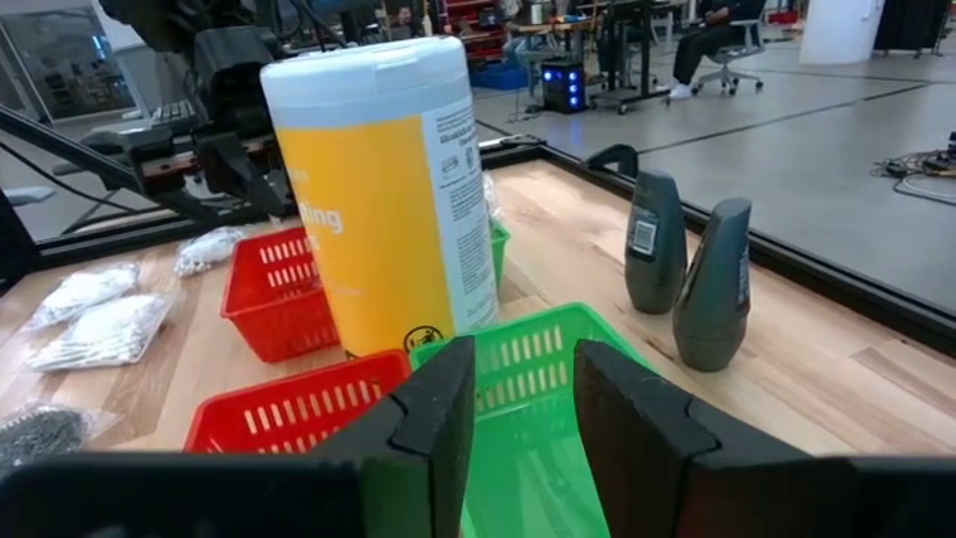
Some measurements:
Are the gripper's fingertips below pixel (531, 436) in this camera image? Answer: no
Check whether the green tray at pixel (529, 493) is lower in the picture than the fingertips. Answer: yes
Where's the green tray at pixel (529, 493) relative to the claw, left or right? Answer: right
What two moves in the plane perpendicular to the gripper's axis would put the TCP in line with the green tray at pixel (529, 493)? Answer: 0.015 m to the right, 0.140 m down
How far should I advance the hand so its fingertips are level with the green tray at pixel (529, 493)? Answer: approximately 0.097 m
